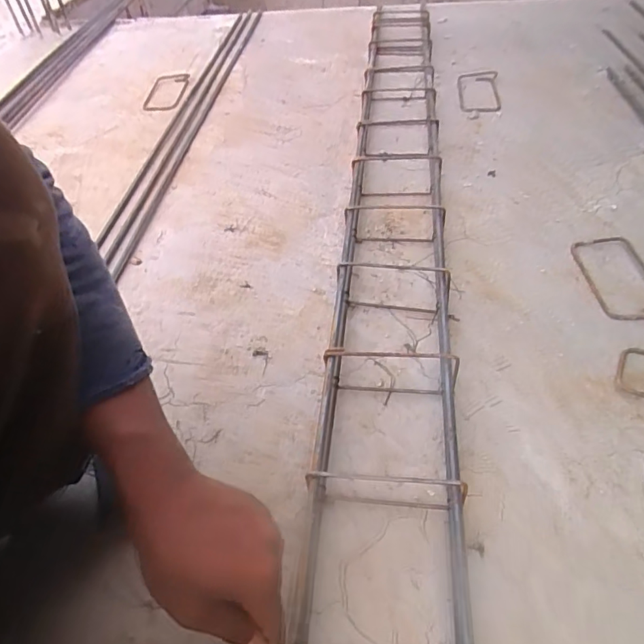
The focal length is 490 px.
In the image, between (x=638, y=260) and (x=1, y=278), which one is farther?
(x=638, y=260)

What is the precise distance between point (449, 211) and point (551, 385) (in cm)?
35.4

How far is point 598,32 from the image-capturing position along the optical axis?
1.160m

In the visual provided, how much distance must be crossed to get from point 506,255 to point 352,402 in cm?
34.3

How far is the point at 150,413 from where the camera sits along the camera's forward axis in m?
0.351

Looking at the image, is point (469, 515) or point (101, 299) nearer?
point (101, 299)

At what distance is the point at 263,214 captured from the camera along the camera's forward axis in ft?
2.793

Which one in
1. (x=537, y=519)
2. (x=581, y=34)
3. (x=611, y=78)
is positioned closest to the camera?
(x=537, y=519)

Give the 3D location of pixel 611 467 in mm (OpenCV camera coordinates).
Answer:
(295, 148, 501)

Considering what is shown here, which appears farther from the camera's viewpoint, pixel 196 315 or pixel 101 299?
pixel 196 315

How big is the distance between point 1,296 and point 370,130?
3.092 feet

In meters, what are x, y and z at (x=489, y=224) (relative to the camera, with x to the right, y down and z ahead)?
(0.270, -0.157, 0.787)

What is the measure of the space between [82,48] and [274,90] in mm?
727

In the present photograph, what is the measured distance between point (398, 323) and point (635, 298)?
31.8 centimetres

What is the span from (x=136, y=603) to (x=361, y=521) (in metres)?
0.217

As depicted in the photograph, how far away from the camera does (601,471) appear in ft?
1.638

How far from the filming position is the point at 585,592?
431mm

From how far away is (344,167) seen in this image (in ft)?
2.985

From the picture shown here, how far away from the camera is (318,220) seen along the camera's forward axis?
823mm

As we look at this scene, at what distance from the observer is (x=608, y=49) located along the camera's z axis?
1.111 m

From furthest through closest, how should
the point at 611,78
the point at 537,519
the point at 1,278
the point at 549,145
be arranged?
the point at 611,78 > the point at 549,145 > the point at 537,519 > the point at 1,278

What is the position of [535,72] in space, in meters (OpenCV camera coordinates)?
(0.500, -0.584, 1.133)

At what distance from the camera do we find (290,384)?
608 mm
